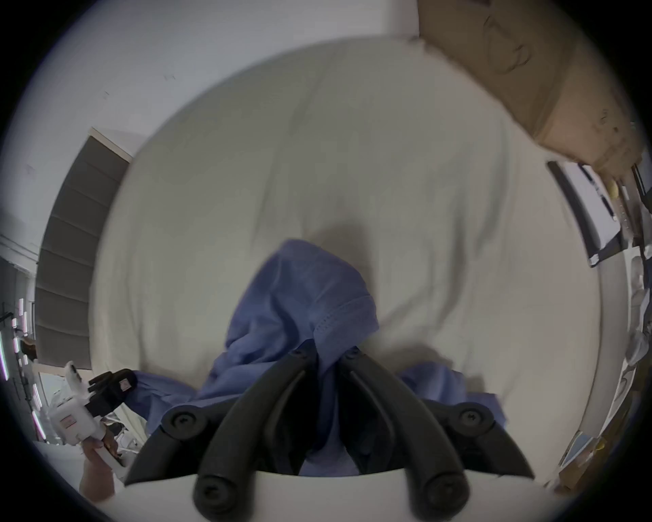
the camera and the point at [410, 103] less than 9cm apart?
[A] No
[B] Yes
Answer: A
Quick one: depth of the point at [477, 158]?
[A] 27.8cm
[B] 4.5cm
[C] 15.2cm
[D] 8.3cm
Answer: C
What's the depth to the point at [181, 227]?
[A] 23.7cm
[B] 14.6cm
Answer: A
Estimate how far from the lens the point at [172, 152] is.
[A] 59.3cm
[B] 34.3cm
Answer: B
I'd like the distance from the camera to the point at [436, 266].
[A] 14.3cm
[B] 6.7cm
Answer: A
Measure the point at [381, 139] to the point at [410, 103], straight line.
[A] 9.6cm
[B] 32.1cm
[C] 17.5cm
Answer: A
